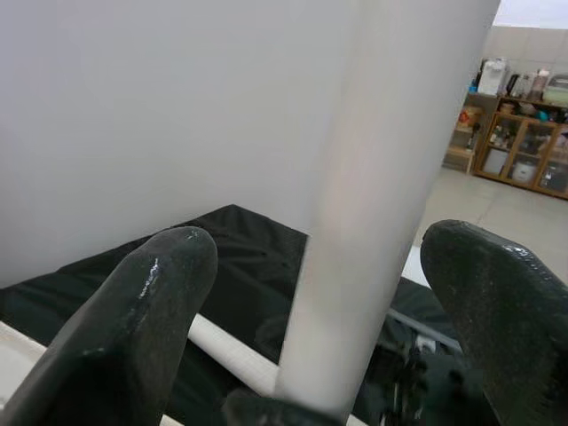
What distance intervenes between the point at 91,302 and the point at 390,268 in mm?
60

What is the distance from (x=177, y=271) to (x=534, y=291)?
0.068 metres

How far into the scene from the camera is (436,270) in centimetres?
9.4

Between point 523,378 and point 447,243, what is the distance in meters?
0.035

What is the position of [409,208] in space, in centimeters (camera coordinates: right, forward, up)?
(3.5, 10.3, 0.1)

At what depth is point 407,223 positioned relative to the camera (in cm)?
10.4

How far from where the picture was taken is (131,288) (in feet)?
0.206

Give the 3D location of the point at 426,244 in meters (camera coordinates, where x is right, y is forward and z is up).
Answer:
(0.039, 0.100, -0.009)

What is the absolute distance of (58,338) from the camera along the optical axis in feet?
0.192

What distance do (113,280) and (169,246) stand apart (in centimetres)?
1.5

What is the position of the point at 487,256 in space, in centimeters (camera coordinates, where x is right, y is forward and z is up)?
(4.3, 7.7, -1.0)

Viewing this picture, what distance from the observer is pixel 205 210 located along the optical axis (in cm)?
75.9

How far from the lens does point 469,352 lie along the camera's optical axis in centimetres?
8.2

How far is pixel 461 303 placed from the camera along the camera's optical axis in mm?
82

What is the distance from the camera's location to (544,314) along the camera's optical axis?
6.0cm

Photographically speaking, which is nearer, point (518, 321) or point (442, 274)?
point (518, 321)

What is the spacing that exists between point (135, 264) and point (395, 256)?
0.199 feet

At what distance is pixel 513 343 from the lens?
0.214 ft

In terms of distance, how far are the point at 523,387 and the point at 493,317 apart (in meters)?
0.013

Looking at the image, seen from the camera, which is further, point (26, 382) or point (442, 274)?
point (442, 274)
